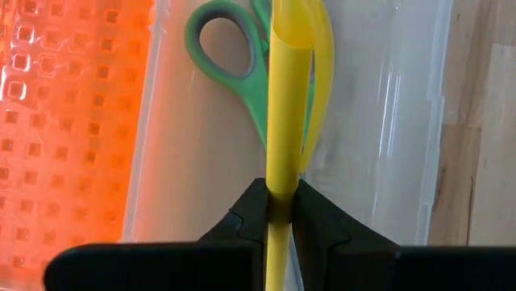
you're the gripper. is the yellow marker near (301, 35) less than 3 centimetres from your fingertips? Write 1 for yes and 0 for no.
0
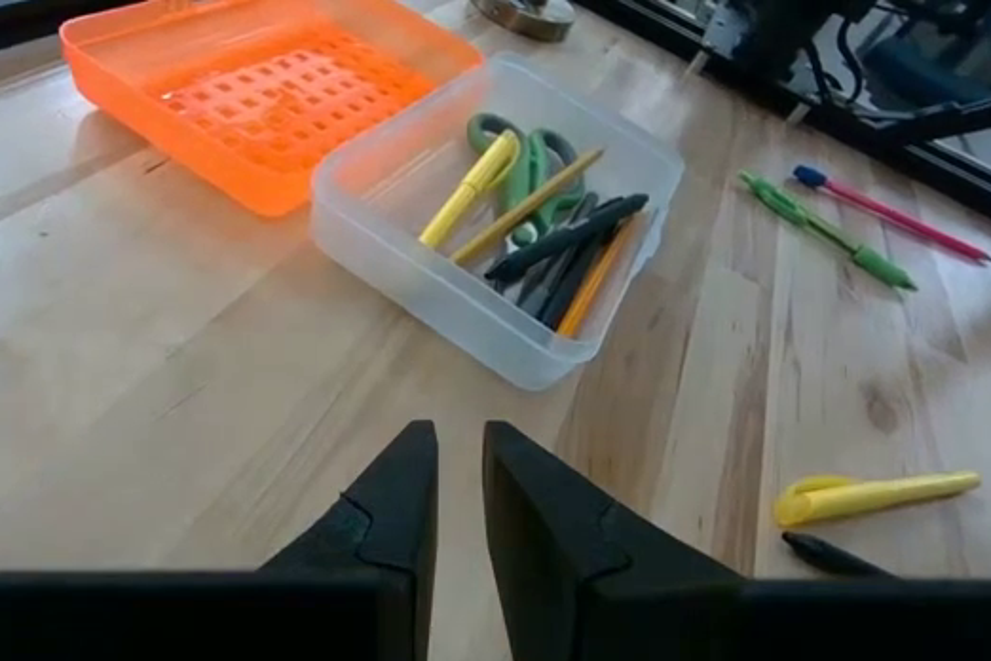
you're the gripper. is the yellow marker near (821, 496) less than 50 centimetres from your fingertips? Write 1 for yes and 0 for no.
1
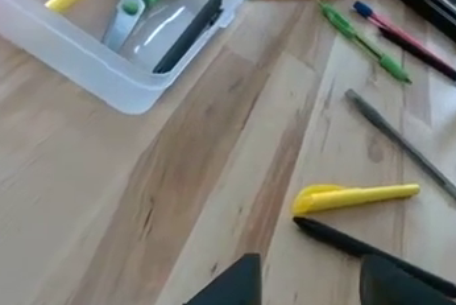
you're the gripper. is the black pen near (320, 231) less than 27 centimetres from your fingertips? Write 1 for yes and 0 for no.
1
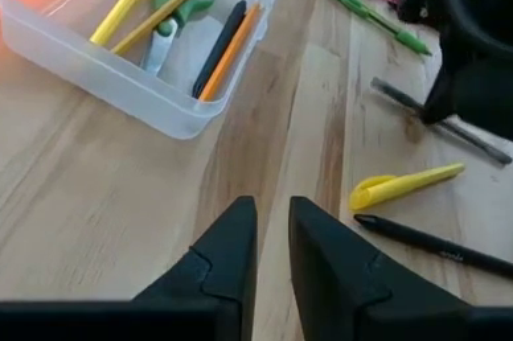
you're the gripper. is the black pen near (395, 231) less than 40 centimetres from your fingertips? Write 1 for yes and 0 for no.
1
